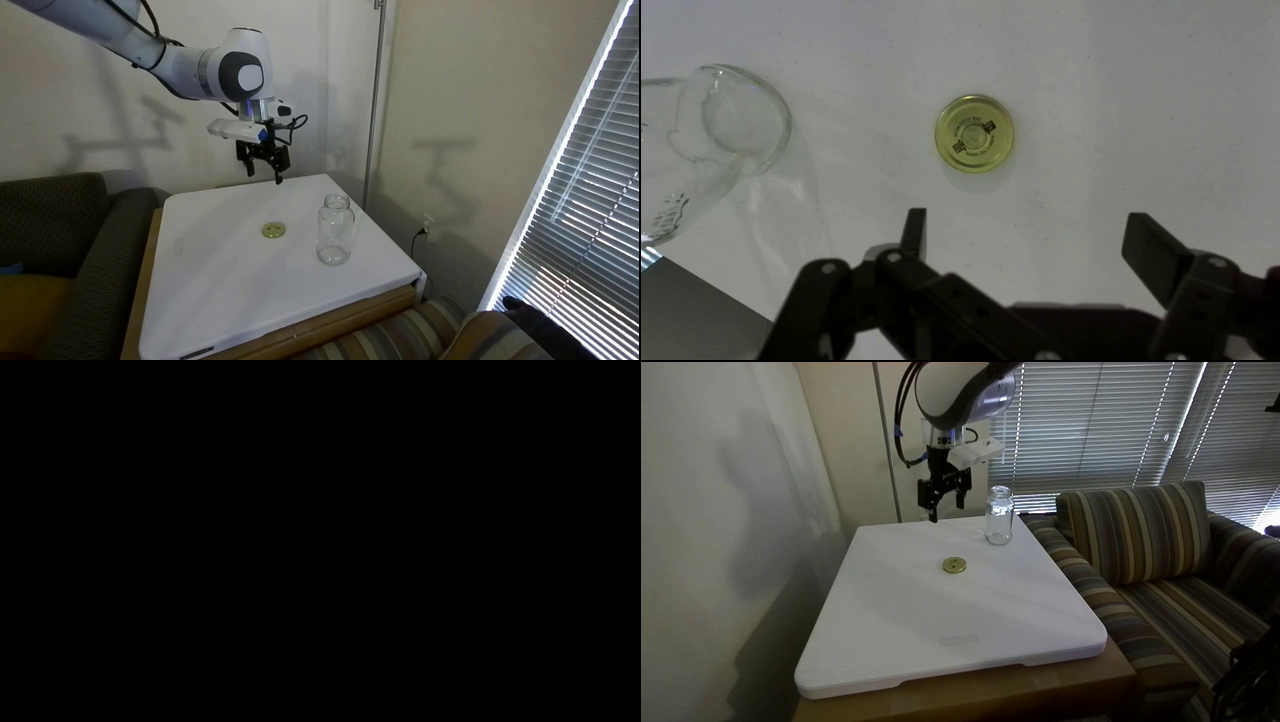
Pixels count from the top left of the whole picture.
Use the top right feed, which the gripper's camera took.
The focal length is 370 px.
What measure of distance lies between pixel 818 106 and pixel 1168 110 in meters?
0.286

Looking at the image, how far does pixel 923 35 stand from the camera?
27.9 cm

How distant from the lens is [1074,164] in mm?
315

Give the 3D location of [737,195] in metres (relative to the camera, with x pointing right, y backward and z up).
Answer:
(-0.210, -0.344, -0.013)

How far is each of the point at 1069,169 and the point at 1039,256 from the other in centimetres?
9.4

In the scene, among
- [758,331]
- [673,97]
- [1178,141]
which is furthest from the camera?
[758,331]

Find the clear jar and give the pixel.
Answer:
(716,130)

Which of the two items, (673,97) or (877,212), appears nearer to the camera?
(673,97)

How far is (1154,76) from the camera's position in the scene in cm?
28.5

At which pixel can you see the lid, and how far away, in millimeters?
[975, 134], 298 millimeters

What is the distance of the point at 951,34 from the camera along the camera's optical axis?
0.278m

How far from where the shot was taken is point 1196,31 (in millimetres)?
272

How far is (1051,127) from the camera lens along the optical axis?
303 mm

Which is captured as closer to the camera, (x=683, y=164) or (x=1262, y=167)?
(x=683, y=164)

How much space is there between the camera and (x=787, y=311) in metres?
0.089

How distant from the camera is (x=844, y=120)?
0.309 metres

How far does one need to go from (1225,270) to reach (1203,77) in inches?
9.07

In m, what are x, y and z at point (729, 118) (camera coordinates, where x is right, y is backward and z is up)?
(-0.180, -0.286, 0.050)

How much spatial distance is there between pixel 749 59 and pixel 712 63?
31 millimetres
